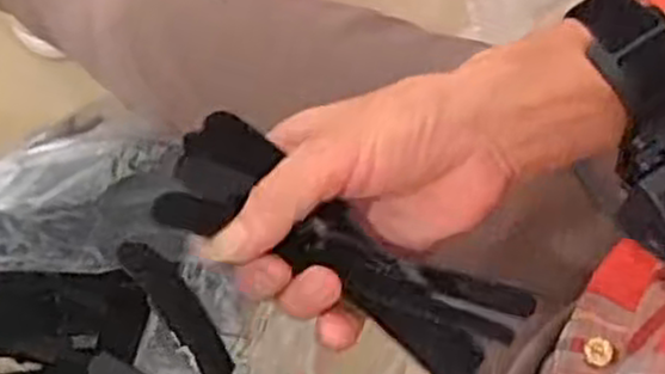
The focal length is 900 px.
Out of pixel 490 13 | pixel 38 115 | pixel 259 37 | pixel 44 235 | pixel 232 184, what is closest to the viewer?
pixel 232 184

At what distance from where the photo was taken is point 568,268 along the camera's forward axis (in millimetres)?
452

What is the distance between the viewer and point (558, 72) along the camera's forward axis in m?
0.337

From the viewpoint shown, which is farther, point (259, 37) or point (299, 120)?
point (259, 37)

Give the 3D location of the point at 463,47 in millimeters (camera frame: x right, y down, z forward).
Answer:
(74, -79, 510)

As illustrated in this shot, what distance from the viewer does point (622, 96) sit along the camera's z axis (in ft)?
1.113

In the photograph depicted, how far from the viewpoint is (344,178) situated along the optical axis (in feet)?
1.044

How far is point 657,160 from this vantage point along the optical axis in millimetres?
356

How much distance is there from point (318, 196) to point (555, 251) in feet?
0.588

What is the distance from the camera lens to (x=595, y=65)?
0.337 m

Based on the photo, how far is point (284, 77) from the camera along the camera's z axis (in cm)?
49.7

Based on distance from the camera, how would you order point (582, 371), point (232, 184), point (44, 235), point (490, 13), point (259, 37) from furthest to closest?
point (490, 13)
point (44, 235)
point (259, 37)
point (582, 371)
point (232, 184)

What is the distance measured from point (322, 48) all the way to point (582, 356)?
218 millimetres

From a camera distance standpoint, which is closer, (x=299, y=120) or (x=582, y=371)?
(x=299, y=120)

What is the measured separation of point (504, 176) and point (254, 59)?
0.200 metres

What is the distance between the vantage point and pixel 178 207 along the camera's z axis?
1.116 ft

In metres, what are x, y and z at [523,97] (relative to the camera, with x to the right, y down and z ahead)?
(0.070, -0.033, 0.334)

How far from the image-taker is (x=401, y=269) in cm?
34.4

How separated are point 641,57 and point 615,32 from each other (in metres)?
0.018

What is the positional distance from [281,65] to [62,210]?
23.1 cm

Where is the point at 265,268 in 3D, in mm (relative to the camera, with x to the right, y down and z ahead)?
(-25, 30, 328)

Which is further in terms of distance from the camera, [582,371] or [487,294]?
[582,371]

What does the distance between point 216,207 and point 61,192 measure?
331 mm
